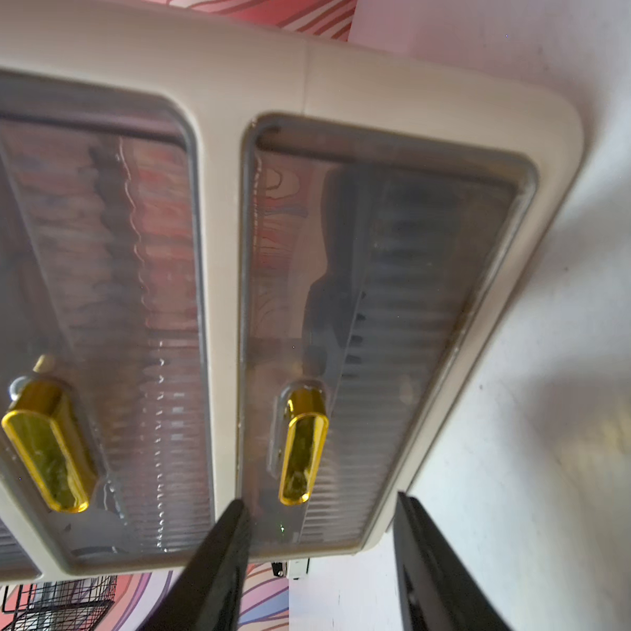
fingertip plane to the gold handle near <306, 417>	23 mm.
